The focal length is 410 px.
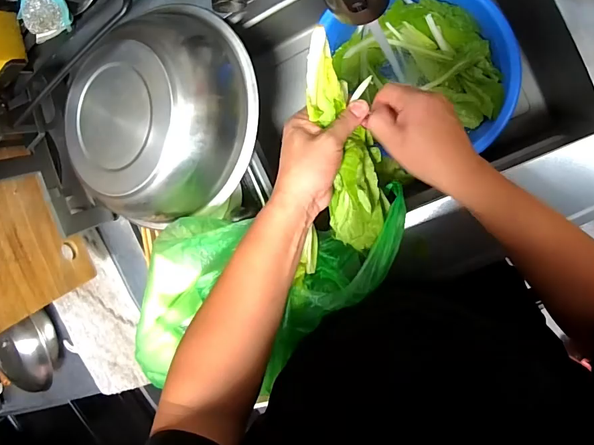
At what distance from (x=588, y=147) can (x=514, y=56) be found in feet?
0.60

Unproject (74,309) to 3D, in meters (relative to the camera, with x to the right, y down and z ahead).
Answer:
(-0.453, 0.168, 0.732)

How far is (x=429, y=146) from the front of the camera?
359 millimetres

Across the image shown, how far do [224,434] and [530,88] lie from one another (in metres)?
0.69

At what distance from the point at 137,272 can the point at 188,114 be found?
0.32 meters

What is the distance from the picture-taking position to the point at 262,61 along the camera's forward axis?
705 mm

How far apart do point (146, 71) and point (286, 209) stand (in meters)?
0.26

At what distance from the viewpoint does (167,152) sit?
48.5cm

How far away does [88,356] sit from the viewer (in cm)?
76.0

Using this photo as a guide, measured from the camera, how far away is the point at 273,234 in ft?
1.27

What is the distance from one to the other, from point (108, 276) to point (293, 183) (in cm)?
46.4

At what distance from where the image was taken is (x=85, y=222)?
59.1 cm

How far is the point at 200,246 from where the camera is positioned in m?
0.50

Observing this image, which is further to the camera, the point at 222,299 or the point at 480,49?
the point at 480,49

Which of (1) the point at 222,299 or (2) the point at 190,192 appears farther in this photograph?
(2) the point at 190,192

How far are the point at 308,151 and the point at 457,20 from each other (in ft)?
1.24

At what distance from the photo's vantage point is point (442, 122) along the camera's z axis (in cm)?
35.7

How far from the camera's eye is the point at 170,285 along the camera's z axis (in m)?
0.52

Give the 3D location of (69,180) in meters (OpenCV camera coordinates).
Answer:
(-0.395, -0.073, 0.629)

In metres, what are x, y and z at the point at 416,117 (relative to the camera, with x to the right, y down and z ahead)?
(0.110, -0.099, 0.364)
